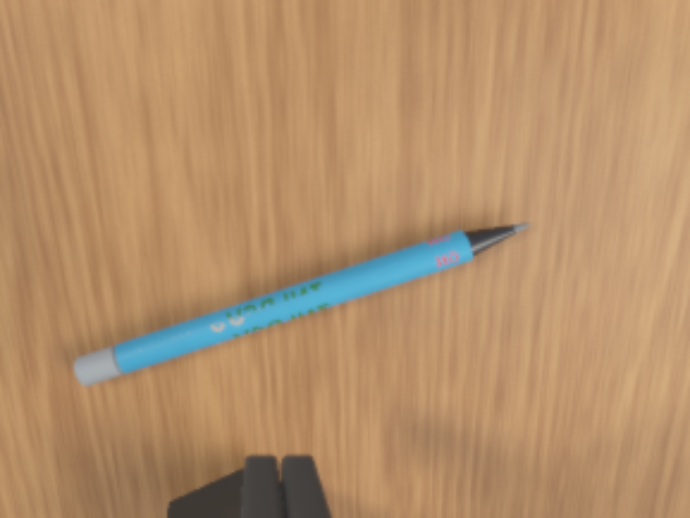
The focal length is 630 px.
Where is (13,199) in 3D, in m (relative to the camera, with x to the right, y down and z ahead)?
(-0.080, -0.014, 0.138)

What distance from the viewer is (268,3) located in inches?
5.36

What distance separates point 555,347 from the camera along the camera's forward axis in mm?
185

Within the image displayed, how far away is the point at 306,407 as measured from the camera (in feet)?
0.579

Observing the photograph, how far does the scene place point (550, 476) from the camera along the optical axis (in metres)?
0.202

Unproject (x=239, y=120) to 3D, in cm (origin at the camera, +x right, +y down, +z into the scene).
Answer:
(-2.5, -3.2, 14.4)

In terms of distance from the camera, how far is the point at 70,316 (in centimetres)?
15.2

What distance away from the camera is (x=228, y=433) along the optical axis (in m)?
0.175

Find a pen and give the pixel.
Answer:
(290,304)

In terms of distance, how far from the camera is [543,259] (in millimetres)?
174

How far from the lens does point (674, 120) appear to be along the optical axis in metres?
0.167
